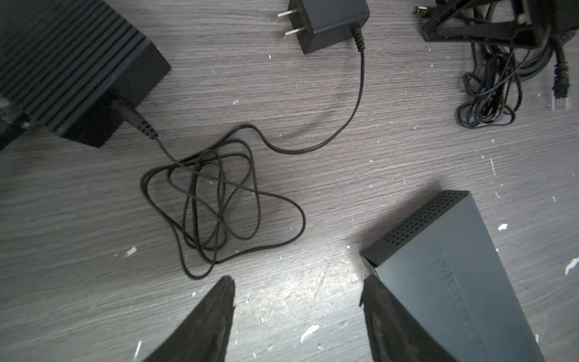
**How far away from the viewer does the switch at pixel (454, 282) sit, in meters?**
0.156 m

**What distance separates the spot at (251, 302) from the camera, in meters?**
0.145 m

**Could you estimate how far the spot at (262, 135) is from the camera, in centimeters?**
15.2 cm

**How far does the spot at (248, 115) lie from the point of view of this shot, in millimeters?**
150 mm

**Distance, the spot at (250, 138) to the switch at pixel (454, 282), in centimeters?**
18.7 cm

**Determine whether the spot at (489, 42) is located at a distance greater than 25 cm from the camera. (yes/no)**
No

